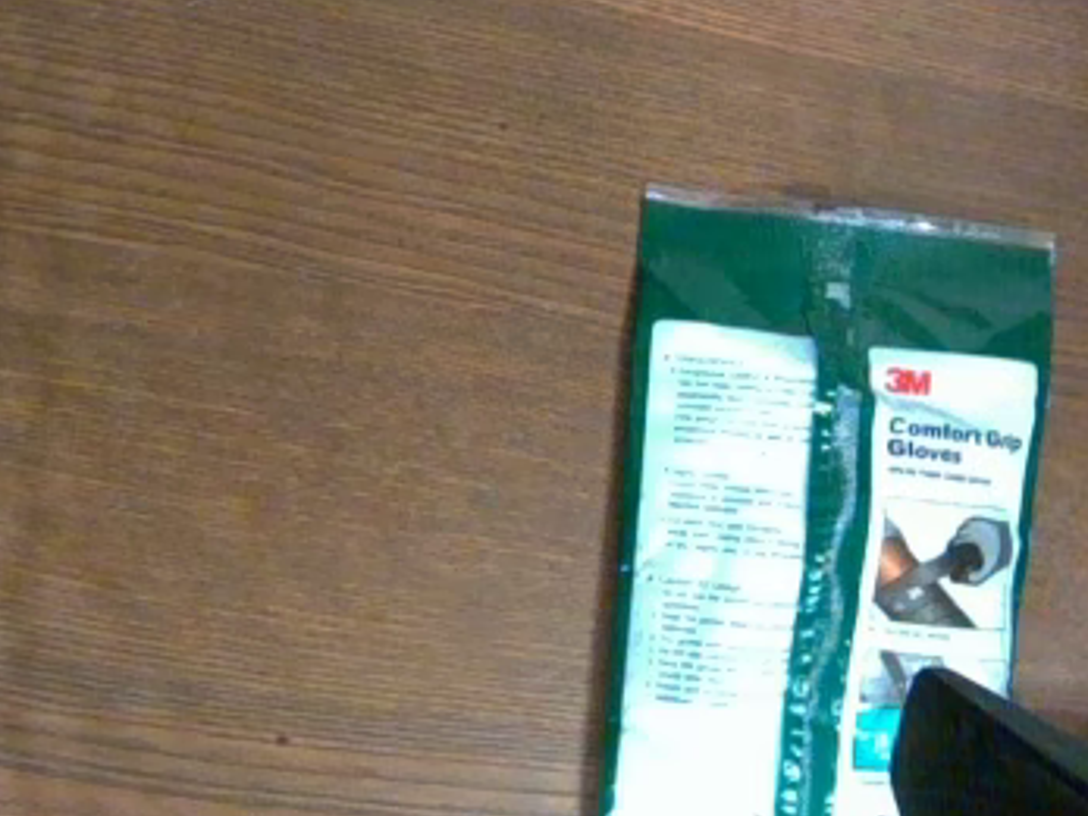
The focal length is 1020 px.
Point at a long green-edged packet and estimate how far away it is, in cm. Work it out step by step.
Location: (841, 324)
Edges: (622, 562), (1019, 591)
Size in pixels = sqrt((1019 - 622)^2 + (591 - 562)^2) = 398 px
True size: about 13.0 cm
Distance from the camera = focal length * true size / size in pixels = 1020 * 13.0 / 398 = 33.3 cm
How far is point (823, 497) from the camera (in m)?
0.316
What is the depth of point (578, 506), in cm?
32.8
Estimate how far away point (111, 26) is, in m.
0.319
